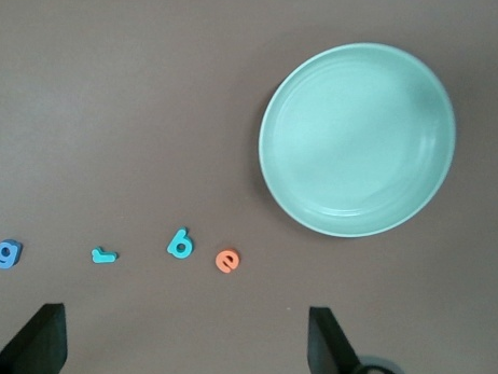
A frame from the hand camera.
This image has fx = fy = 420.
**Give me the in-plane correction for aiming the gripper at the blue plate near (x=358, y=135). Answer in cm.**
right: 16.1 cm, up: 5.8 cm

**Looking down the gripper's axis, how far ahead of the tips is the blue plate (cm)?**
about 28.3 cm

